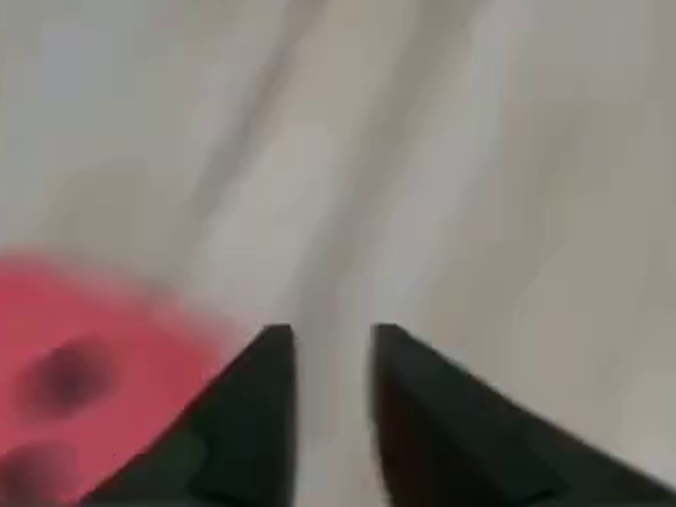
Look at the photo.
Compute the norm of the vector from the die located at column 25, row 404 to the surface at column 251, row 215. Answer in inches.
About 4.0 in.

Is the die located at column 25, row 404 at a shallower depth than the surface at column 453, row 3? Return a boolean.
true

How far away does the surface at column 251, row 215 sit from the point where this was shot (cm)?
About 26.1 cm from the camera.

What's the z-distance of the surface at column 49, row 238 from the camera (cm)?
The surface at column 49, row 238 sits about 24.7 cm away.

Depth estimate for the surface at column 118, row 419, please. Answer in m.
Somewhere near 0.245 m.

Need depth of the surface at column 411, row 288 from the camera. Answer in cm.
26.8 cm from the camera.

